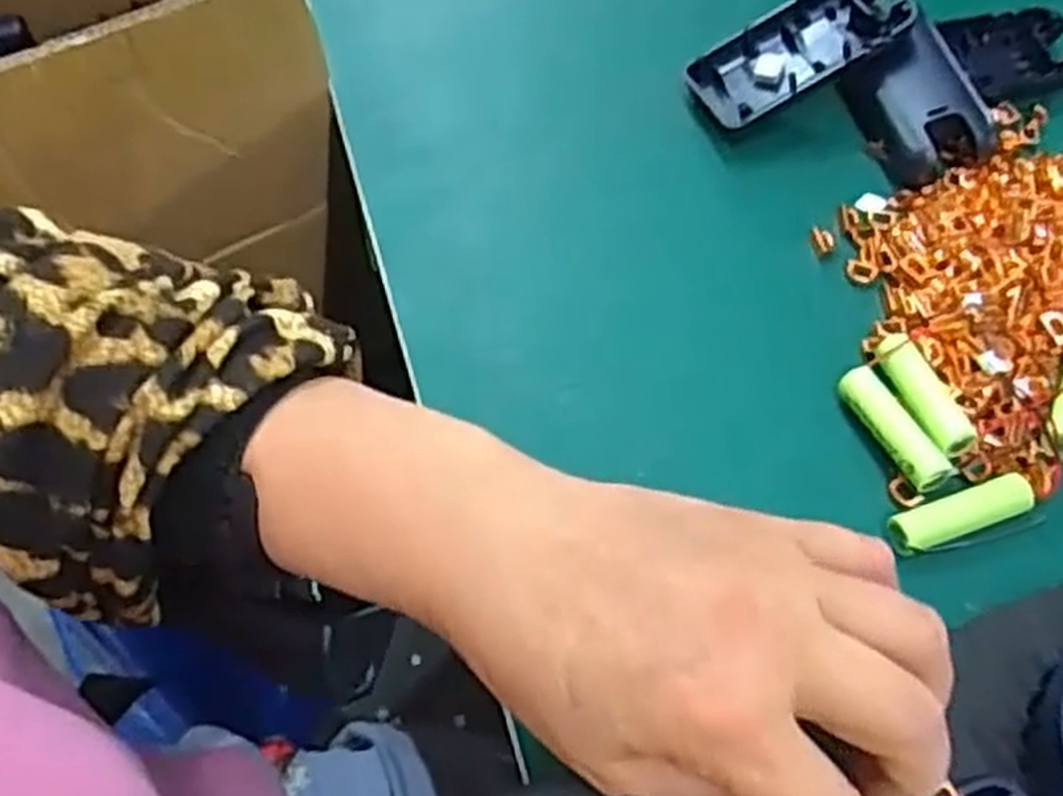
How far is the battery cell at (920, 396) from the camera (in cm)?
37.2
